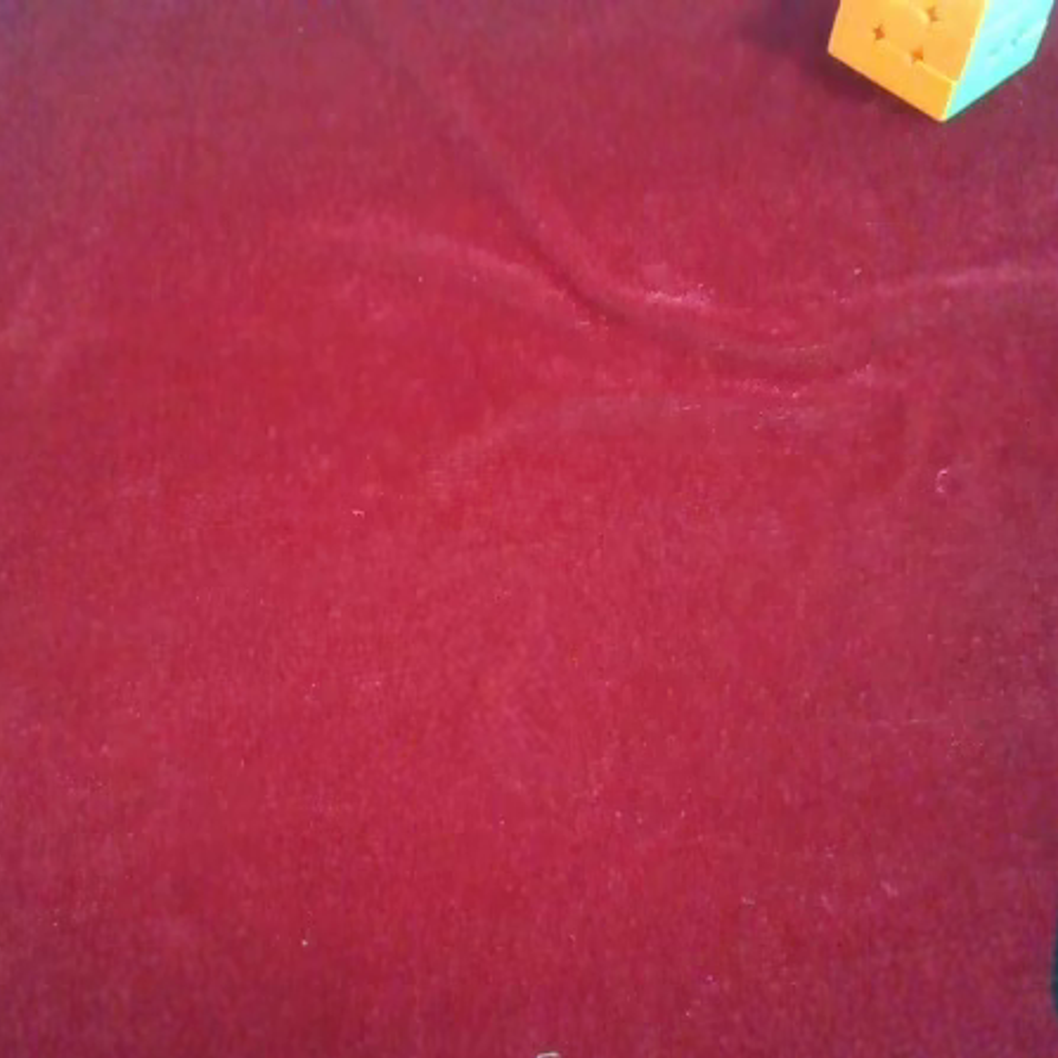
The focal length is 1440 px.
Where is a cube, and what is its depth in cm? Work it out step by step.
Location: (938, 46)
Edges: (841, 61), (1028, 61)
Size in pixels = 1028 - 841 = 187 px
Real size ~ 7.1 cm
Depth = focal length * real size / size in pixels = 1440 * 7.1 / 187 = 54.7 cm
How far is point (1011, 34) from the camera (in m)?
0.55
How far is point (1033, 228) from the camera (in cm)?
52.1
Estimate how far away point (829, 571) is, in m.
0.44
